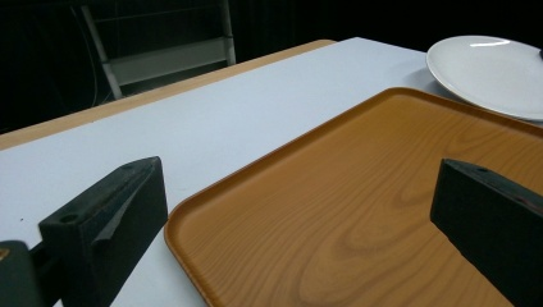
Question: Please determine how far apart the plate at (493, 69) and the spot at pixel (401, 285) are. Report lengths in mm. Digits only.
Answer: 435

Question: Please determine how far apart the tray at (357, 210) and the spot at pixel (223, 212) are. Report lengths in mm. Digits only.
Answer: 115

Question: Please determine how far apart the spot at pixel (492, 219) and the spot at pixel (492, 83) are. Report lengths in mm. Digits only.
Answer: 461

Question: Please determine how far apart the spot at pixel (416, 209) and the spot at pixel (131, 42) are. Report lengths in mm. Digits only.
Answer: 1747

Question: farther from camera: the spot at pixel (492, 219) or the plate at (493, 69)?
Answer: plate at (493, 69)

Question: Which is closest to the camera between the spot at pixel (131, 42) and the tray at (357, 210)?
Answer: tray at (357, 210)

Question: Which one is closer to the lens, the spot at pixel (492, 83) or the spot at pixel (401, 285), in this image?
Answer: spot at pixel (401, 285)

Question: Of the spot at pixel (223, 212) and the spot at pixel (281, 252), is the latter farther from the camera? Yes or no?
Answer: No

